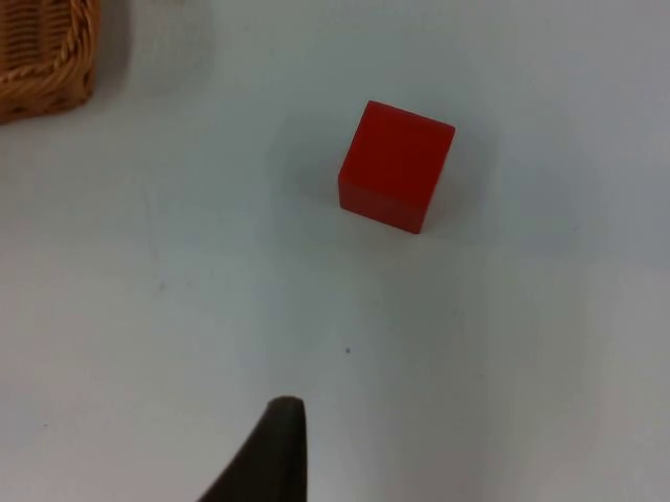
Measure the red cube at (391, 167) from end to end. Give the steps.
Actual span ≈ 6.5 cm
Endpoints: (373, 220), (411, 112)
Apparent span = √((411 − 373)² + (220 − 112)²) = 114 px
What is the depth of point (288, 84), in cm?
40.0
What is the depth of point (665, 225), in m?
0.368
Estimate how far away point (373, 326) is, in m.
0.357
